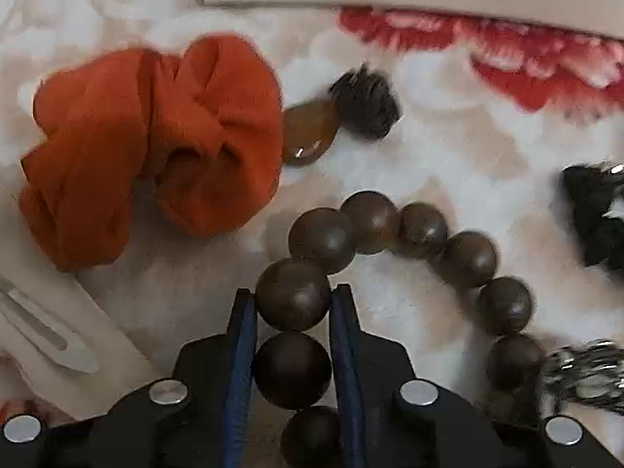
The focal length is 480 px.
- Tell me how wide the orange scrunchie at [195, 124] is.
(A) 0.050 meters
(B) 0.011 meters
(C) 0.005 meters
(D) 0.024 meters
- A
